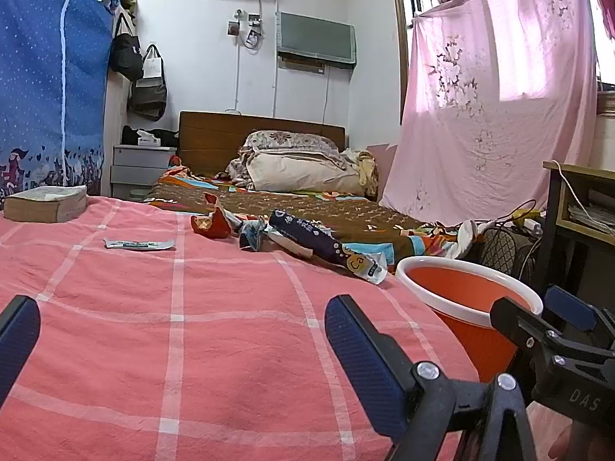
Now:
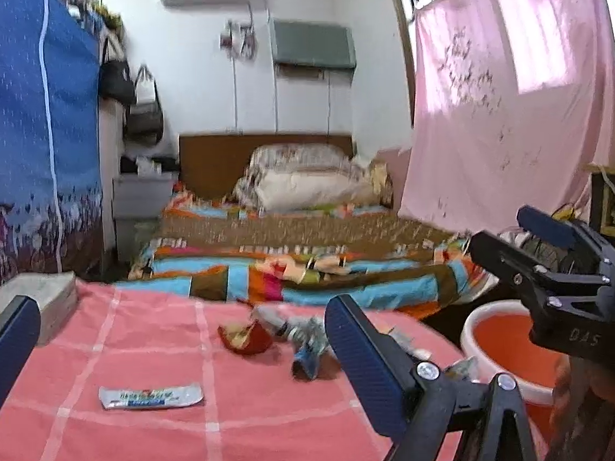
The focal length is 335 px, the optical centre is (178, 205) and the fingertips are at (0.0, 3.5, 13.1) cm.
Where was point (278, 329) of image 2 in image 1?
[236, 225]
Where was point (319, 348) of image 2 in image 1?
[261, 230]
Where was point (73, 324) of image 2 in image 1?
[84, 216]
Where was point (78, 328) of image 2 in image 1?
[88, 217]
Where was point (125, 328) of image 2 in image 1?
[123, 219]
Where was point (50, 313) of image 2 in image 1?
[67, 204]
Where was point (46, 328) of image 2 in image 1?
[63, 216]
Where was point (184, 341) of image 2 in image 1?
[166, 227]
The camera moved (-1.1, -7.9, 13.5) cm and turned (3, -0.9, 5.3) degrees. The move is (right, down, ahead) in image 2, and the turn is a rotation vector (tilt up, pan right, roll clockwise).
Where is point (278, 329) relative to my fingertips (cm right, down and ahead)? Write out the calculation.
In image 1: (236, 225)
Lens distortion: too large to triangulate
Estimated depth ≈ 29.9 cm
Right of the camera ≈ 9.8 cm
Down from the camera ≈ 12.0 cm
From the fingertips = (right, down, depth) - fingertips = (9.8, 12.0, 29.9) - (0.0, 3.5, 13.1) = (9.8, 8.5, 16.8) cm
Between the fingers? no
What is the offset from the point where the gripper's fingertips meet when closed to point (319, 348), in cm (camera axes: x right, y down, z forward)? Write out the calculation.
In image 1: (261, 230)
Lens distortion: too large to triangulate
Estimated depth ≈ 23.8 cm
Right of the camera ≈ 11.6 cm
Down from the camera ≈ 11.7 cm
From the fingertips = (right, down, depth) - fingertips = (11.6, 11.7, 23.8) - (0.0, 3.5, 13.1) = (11.6, 8.2, 10.7) cm
Between the fingers? no
